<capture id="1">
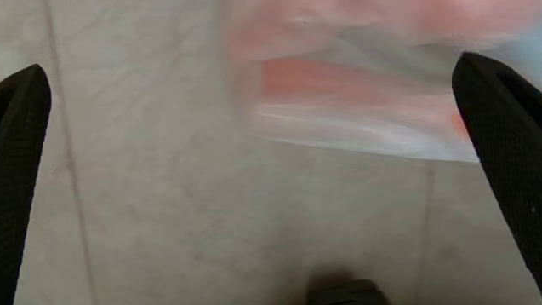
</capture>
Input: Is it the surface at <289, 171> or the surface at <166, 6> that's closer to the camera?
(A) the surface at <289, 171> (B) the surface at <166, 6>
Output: (B) the surface at <166, 6>
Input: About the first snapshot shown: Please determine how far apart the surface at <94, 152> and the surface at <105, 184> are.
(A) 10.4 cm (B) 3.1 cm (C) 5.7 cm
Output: (B) 3.1 cm
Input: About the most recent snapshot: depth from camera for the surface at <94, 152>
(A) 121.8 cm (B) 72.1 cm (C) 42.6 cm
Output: (C) 42.6 cm
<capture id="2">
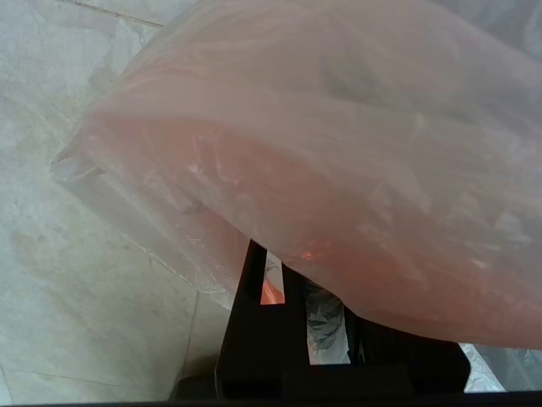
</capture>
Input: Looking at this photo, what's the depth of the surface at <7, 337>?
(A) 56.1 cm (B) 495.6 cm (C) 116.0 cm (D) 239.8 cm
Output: (A) 56.1 cm
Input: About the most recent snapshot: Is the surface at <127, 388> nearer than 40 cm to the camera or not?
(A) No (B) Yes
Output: (A) No
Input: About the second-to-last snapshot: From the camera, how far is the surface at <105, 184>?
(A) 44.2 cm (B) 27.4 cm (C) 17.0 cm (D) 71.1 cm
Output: (A) 44.2 cm
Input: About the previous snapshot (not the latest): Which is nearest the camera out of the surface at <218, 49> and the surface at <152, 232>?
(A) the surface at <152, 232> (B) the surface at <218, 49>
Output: (B) the surface at <218, 49>
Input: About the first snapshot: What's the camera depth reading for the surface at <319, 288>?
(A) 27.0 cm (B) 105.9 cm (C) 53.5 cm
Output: (C) 53.5 cm
